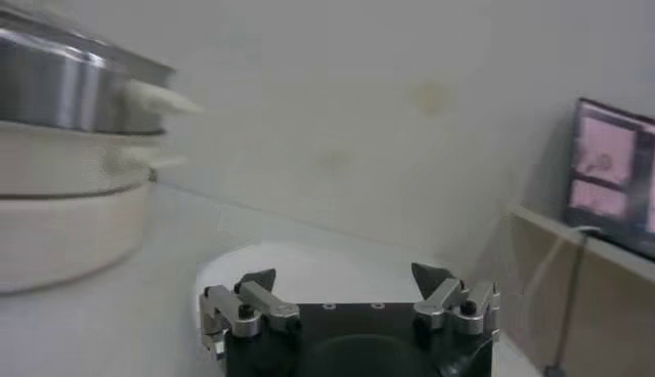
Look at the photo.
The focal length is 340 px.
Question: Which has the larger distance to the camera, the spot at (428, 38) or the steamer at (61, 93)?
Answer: spot at (428, 38)

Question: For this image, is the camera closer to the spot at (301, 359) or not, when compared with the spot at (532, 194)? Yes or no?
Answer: Yes

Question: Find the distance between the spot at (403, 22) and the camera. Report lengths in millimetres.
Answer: 660

